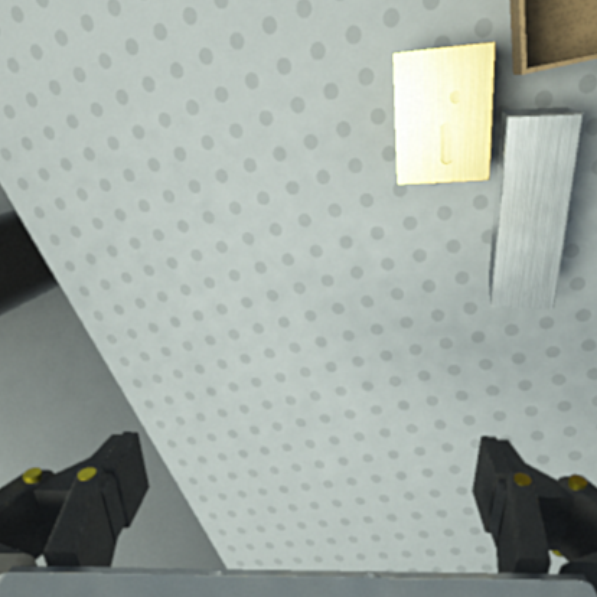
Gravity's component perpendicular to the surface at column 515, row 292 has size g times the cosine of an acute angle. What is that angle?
0 deg

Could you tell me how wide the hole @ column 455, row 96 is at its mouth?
0.6 cm

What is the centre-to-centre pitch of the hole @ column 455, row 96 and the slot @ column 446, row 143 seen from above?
2.3 cm

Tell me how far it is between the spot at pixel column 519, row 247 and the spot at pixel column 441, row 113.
8.5 cm

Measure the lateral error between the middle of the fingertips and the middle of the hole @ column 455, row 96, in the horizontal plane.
10.5 cm

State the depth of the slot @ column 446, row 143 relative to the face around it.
0.5 cm

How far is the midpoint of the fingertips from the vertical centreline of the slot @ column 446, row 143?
8.3 cm

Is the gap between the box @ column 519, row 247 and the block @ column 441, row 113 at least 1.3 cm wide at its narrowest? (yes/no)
no

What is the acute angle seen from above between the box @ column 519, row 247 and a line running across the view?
85 deg

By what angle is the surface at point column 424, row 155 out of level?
0 deg

